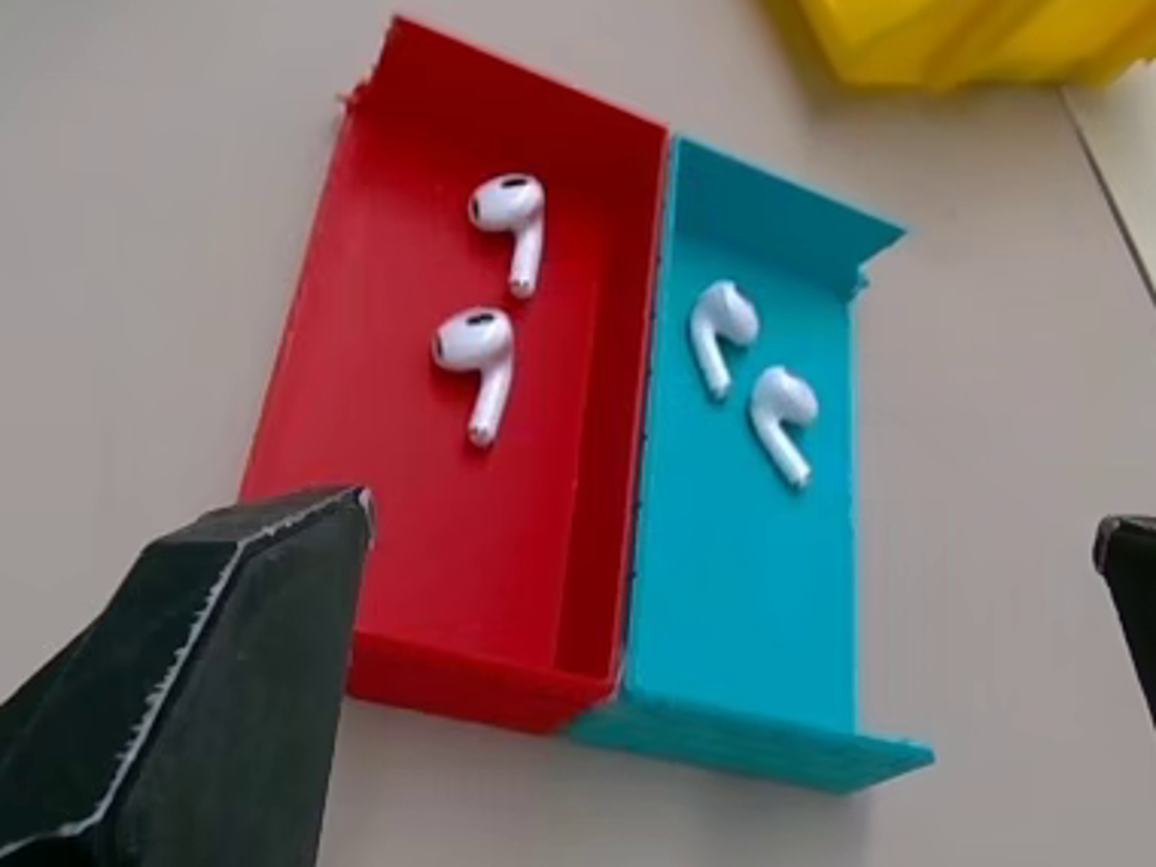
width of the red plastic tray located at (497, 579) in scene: 3.1 in
